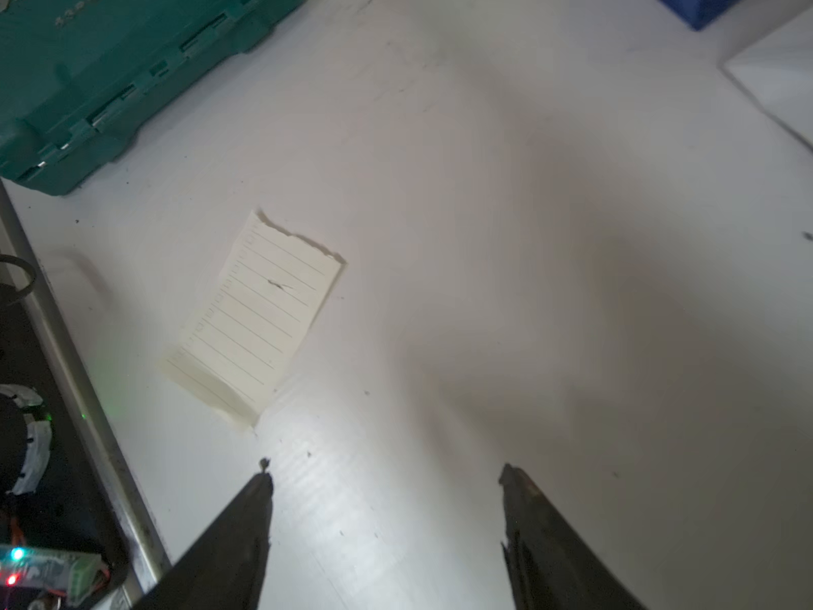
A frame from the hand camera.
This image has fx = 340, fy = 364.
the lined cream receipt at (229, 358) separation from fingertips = 14.3 cm
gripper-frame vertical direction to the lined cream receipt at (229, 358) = down
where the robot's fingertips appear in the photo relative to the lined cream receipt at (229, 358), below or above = below
